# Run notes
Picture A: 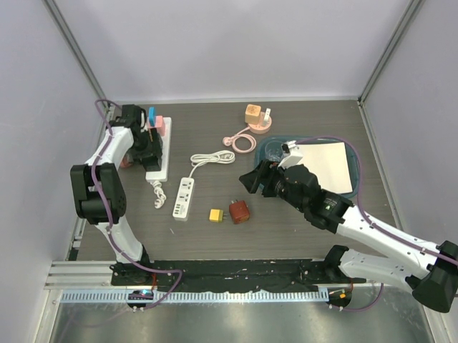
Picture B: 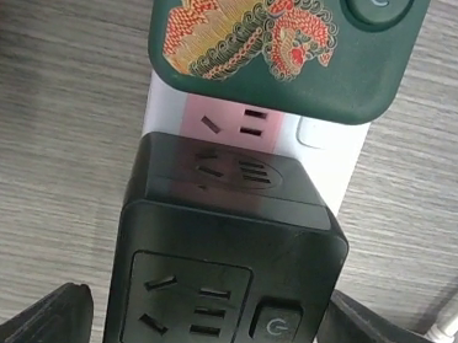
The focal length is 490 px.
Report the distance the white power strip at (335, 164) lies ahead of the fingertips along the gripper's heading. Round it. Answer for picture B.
Approximately 5cm
